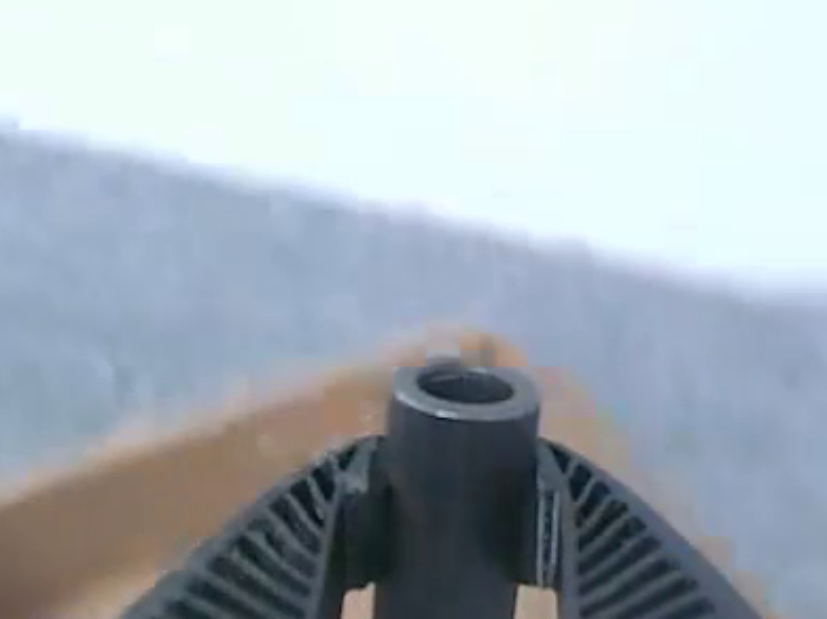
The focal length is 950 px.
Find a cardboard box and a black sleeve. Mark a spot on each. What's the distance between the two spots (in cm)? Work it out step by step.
Cardboard box: at (71, 552), depth ≈ 21.6 cm
Black sleeve: at (450, 522), depth ≈ 11.2 cm
Difference across the image ≈ 9.9 cm
Depth difference = 21.6 − 11.2 = 10.4 cm
Distance = √(difference across the image² + depth difference²) = √(9.9² + 10.4²) = 14.4 cm
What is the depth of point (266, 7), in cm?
34.0
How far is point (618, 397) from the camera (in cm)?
32.4
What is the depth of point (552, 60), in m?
0.34
